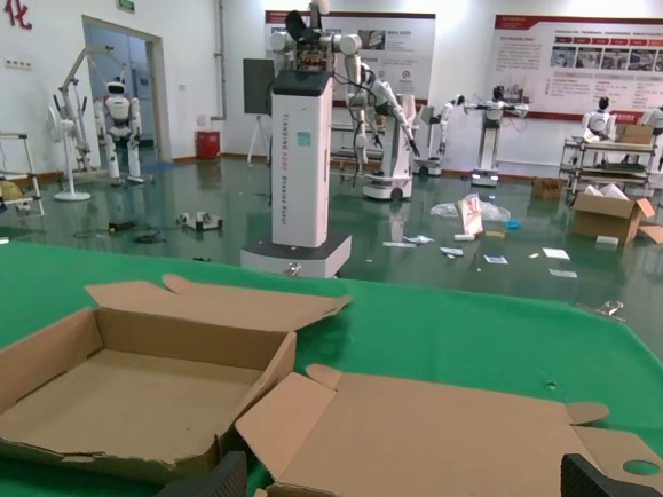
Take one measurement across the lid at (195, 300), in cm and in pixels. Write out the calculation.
Actual size ≈ 30.5 cm
Opposite edges: (87, 287), (328, 316)
Apparent size = √((328 - 87)² + (316 - 287)²) = 243 px
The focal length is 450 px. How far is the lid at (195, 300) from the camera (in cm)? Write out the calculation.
Distance from the camera = focal length · actual size / apparent size = 450 · 30.5 / 243 = 56.5 cm
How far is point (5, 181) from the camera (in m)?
3.899
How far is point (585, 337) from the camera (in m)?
0.633
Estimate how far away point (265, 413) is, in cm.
35.1
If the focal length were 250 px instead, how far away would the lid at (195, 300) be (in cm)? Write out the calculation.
Distance from the camera = focal length · actual size / apparent size = 250 · 30.5 / 243 = 31.4 cm
